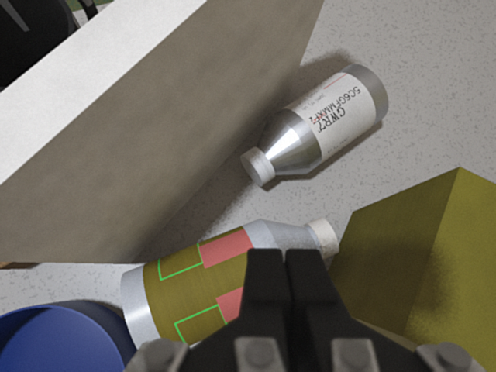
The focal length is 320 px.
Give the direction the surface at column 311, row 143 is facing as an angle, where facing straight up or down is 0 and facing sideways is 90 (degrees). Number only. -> 30
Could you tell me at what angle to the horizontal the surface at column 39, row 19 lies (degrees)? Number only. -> 87
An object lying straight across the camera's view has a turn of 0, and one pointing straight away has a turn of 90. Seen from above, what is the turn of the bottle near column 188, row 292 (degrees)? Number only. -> 22
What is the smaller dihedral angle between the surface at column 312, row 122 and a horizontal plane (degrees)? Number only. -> 3
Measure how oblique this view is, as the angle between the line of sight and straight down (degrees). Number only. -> 15
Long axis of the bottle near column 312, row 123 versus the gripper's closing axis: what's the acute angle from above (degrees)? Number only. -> 37
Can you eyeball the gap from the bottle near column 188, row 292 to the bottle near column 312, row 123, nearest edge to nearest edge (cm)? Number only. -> 3
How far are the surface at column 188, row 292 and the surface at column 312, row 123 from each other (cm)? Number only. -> 15
